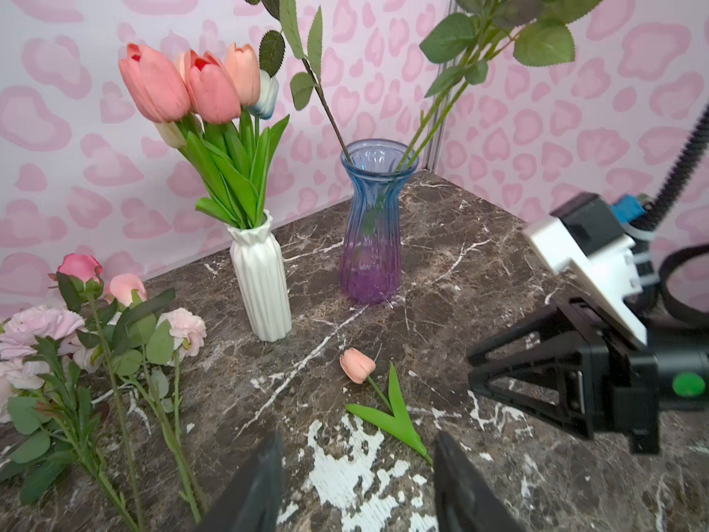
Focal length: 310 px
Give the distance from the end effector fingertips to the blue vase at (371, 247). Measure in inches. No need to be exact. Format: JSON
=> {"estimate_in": 14}
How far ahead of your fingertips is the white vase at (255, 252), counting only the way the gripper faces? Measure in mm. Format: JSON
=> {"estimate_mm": 262}
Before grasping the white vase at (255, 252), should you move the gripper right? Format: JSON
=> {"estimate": false}
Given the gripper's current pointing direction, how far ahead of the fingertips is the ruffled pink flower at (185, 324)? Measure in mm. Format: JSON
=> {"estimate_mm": 286}
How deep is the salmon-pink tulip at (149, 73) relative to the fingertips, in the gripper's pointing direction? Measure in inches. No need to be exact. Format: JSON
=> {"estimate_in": 7}
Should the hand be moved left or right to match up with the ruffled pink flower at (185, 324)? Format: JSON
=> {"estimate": "left"}
